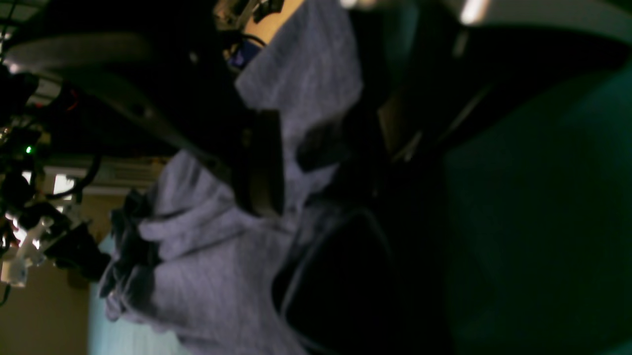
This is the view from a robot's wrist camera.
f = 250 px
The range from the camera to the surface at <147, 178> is 1028 millimeters.
